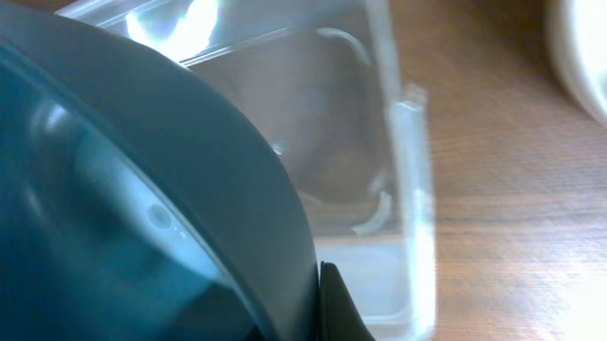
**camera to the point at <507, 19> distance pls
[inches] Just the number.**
7.0

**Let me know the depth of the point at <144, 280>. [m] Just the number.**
0.140

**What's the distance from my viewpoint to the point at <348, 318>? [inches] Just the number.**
2.5

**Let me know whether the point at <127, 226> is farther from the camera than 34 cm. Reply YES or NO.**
NO

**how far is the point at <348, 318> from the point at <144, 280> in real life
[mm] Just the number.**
115

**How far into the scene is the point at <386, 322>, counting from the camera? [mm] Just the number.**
244

